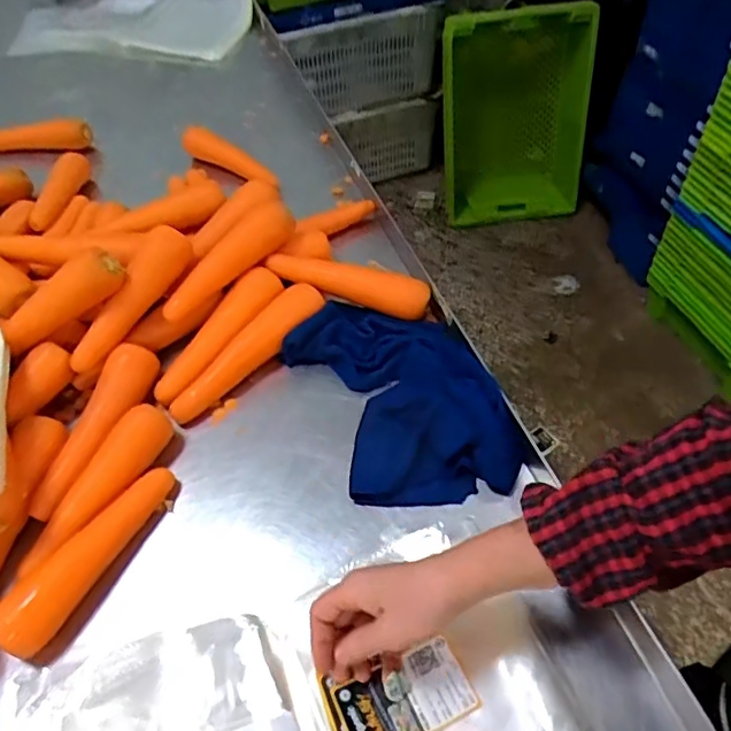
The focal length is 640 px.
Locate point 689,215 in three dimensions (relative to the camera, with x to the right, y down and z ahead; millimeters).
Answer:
(989, -459, 1961)

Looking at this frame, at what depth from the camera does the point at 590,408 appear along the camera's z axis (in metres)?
1.811

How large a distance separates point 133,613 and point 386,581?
0.239 meters

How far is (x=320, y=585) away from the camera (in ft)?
1.805

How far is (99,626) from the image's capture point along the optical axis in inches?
21.32

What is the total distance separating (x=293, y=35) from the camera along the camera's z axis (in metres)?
2.116

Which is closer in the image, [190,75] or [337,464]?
[337,464]

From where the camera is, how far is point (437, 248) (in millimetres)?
2464

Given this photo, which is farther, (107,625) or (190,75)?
(190,75)

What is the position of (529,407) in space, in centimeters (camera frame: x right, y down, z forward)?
(44.4, 11.4, 174.0)

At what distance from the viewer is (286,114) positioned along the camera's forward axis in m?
1.091

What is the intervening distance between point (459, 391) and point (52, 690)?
0.427 metres

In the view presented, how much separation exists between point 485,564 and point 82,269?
484 millimetres

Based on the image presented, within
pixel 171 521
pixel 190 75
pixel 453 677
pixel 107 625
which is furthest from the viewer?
pixel 190 75

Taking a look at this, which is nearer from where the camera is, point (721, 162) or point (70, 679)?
point (70, 679)

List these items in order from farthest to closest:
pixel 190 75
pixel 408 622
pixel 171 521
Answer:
pixel 190 75 > pixel 171 521 > pixel 408 622

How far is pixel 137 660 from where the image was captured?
50.8 cm

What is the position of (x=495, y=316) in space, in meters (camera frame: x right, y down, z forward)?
(0.429, -0.161, 2.107)

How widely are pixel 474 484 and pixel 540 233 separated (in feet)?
7.216

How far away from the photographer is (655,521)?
385 mm

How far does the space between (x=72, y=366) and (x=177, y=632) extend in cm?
30.2

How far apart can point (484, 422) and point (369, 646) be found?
0.761 ft

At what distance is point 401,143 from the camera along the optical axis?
2.830 meters
